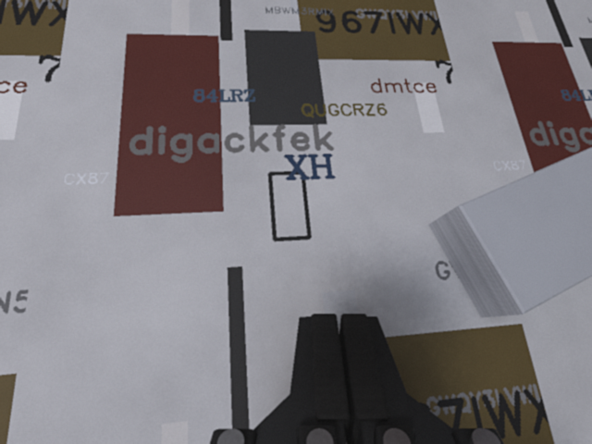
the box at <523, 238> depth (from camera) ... 13.7 centimetres
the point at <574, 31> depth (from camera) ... 21.5 centimetres
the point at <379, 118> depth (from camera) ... 17.9 centimetres
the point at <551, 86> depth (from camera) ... 19.9 centimetres
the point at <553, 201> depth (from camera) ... 14.4 centimetres
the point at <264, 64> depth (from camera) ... 18.1 centimetres
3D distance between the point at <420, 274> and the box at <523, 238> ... 4.2 centimetres
